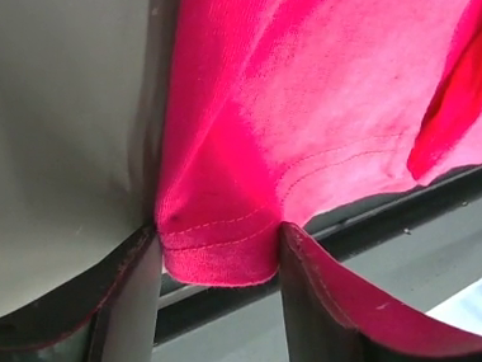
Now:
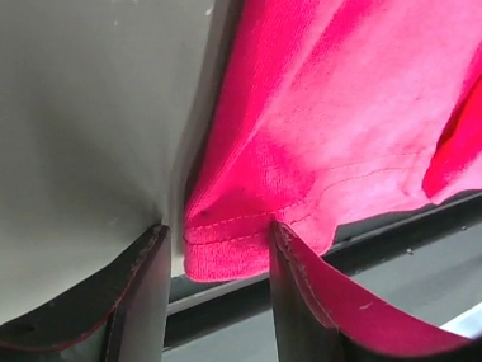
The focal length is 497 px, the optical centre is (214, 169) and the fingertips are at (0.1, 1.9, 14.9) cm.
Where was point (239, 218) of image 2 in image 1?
[214, 223]
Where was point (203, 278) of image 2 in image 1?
[188, 280]
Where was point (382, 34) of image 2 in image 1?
[347, 12]
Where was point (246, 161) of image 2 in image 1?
[207, 159]
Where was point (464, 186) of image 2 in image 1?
[456, 163]
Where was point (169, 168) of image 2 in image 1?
[126, 171]
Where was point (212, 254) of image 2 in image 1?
[192, 259]
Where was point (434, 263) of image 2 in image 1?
[434, 240]
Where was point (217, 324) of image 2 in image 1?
[211, 315]
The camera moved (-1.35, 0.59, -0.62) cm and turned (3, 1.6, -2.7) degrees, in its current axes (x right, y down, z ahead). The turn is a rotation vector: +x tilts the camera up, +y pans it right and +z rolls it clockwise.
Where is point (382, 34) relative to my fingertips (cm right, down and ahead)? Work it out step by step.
Match in image 1: (347, 12)
Lens distortion: small
Without the rotation = (347, 12) rotated by (-3, -1.6, 2.7) degrees = (337, 47)
Shift in x = 337 - 382 = -45 px
Pixels from centre = 337 - 214 = 123 px
Depth = (focal length * move right - pixels from centre * move ahead) / shift = (497 * (-1.35) - 123 * (-0.62)) / (-45) = (-670.95 - (-76.26)) / (-45) = -594.69 / (-45) = 13.2 cm
Right of the camera = (x - centre x) * depth / focal length = (382 - 214) * 13.2 / 497 = 4.5 cm
Down from the camera = (y - centre y) * depth / focal length = (34 - 169) * 13.2 / 497 = -3.6 cm
Offset = (right, down, depth) - fingertips = (4.5, -3.6, 13.2) - (0.1, 1.9, 14.9) = (4.4, -5.5, -1.7) cm
Would the fingertips close on that exact spot? no
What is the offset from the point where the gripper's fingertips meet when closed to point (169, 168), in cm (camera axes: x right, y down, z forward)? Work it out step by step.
Match in image 1: (126, 171)
Lens distortion: small
Without the rotation = (126, 171) rotated by (-3, -1.6, 2.7) degrees = (111, 193)
Shift in x = 111 - 169 = -58 px
Pixels from centre = 111 - 214 = -103 px
Depth = (focal length * move right - pixels from centre * move ahead) / shift = (497 * (-1.35) - (-103) * (-0.62)) / (-58) = (-670.95 - 63.86) / (-58) = -734.81 / (-58) = 12.7 cm
Right of the camera = (x - centre x) * depth / focal length = (169 - 214) * 12.7 / 497 = -1.1 cm
Down from the camera = (y - centre y) * depth / focal length = (168 - 169) * 12.7 / 497 = 0.0 cm
Offset = (right, down, depth) - fingertips = (-1.1, 0.0, 12.7) - (0.1, 1.9, 14.9) = (-1.2, -1.9, -2.2) cm
Would the fingertips close on that exact spot? no
